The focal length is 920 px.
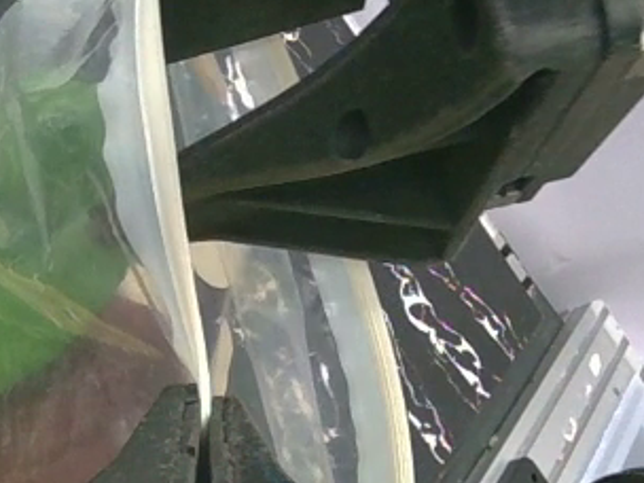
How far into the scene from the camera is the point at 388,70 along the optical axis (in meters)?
0.141

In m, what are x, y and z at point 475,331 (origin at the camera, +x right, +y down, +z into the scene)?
(0.100, 0.061, 0.621)

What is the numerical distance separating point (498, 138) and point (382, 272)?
426 mm

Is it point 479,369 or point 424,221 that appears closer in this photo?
point 424,221

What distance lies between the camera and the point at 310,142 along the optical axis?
6.17 inches

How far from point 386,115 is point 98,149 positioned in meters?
0.047

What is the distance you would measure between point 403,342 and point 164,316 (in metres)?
0.431

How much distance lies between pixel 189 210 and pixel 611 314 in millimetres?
619

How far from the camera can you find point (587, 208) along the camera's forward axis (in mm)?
710

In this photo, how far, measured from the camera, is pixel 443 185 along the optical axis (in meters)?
0.172

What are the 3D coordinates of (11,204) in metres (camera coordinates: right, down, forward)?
(-0.058, -0.007, 0.168)

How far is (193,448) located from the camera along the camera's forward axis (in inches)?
4.67

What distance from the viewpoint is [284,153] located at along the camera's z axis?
0.161 metres

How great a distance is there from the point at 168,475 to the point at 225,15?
0.124m

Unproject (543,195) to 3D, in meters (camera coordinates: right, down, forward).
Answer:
(0.164, -0.033, 0.717)

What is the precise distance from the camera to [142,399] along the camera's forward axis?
0.150 m

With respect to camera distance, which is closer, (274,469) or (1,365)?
(274,469)

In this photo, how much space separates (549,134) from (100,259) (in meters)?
0.075

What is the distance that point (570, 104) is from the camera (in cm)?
14.0

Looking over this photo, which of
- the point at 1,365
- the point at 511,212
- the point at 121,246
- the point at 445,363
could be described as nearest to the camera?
the point at 121,246

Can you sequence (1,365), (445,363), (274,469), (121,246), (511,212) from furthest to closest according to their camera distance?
(511,212)
(445,363)
(1,365)
(121,246)
(274,469)

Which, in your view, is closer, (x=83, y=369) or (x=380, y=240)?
(x=83, y=369)

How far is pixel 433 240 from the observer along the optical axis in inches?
7.58
